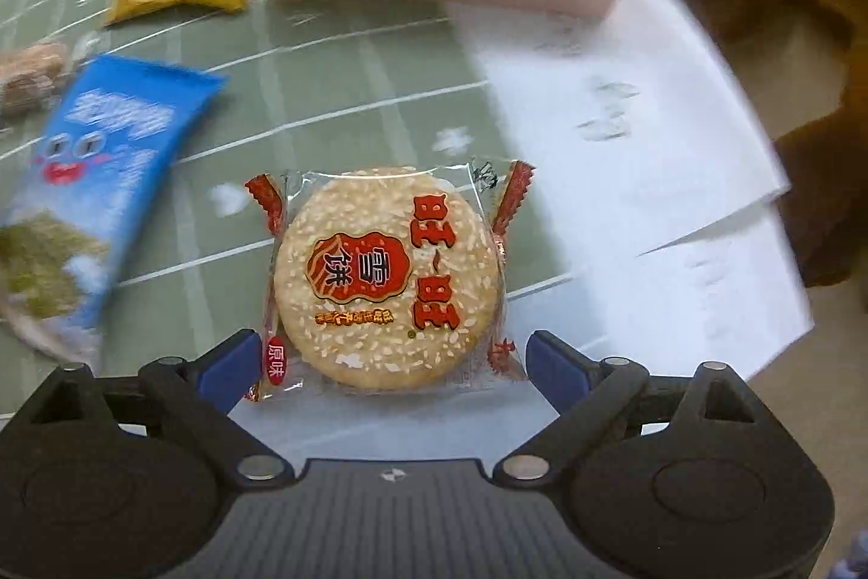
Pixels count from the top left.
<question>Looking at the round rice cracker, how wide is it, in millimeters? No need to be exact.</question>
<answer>It measures about 66 millimeters.</answer>
